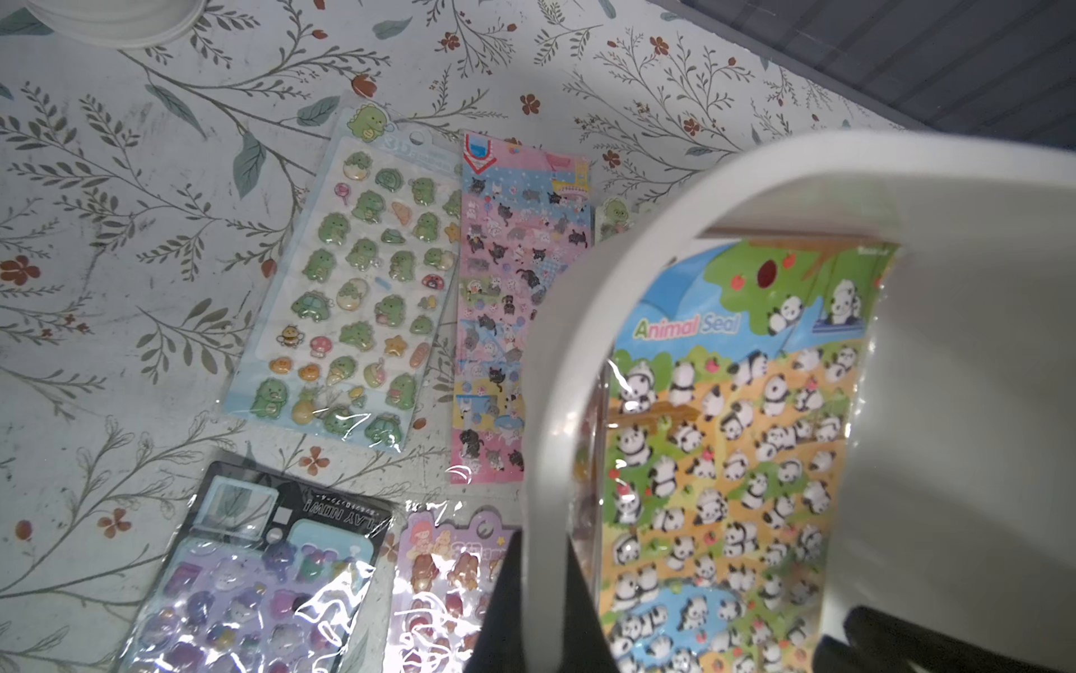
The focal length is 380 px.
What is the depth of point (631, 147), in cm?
30.6
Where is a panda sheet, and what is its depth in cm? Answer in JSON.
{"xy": [737, 354], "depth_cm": 11.6}
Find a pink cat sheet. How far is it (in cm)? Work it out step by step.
Location: (528, 230)
Opposite edges: (515, 481), (529, 147)
Size in the image = √((529 − 515)² + (481 − 147)²) = 334 px
True size ≈ 21.8 cm
Distance = focal length × true size / size in the image = 380 × 21.8 / 334 = 24.8 cm
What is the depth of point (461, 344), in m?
0.24
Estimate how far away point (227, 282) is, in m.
0.21
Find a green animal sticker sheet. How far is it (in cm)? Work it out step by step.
Location: (338, 349)
Opposite edges: (310, 433), (426, 132)
Size in the image = √((426 − 310)² + (433 − 132)²) = 323 px
True size ≈ 19.3 cm
Distance = focal length × true size / size in the image = 380 × 19.3 / 323 = 22.7 cm
